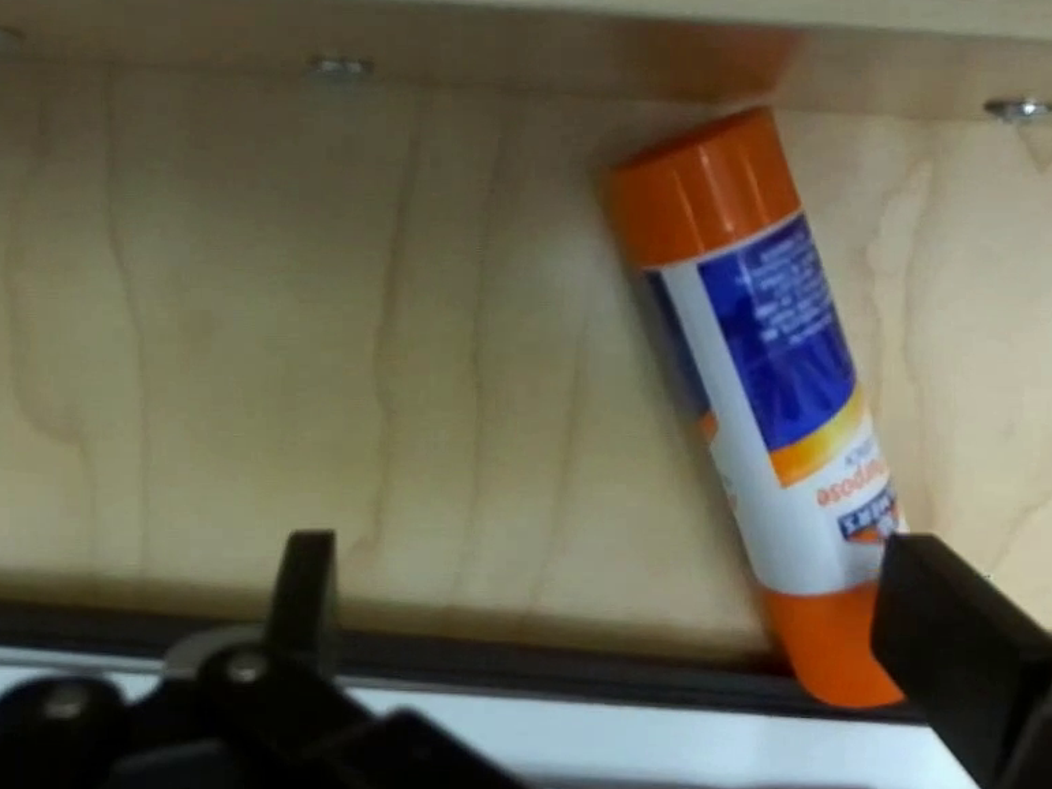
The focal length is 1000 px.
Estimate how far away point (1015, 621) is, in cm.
12.9
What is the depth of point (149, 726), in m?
0.11
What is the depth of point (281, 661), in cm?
11.7
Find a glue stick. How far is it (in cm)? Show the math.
Pixel: (768, 369)
Endpoints: (679, 137), (868, 707)
Span in pixels = √((868 − 679)² + (707 − 137)²) = 601 px
True span ≈ 10.5 cm
Distance from the camera = focal length × true span ÷ span in pixels = 1000 × 10.5 ÷ 601 = 17.5 cm
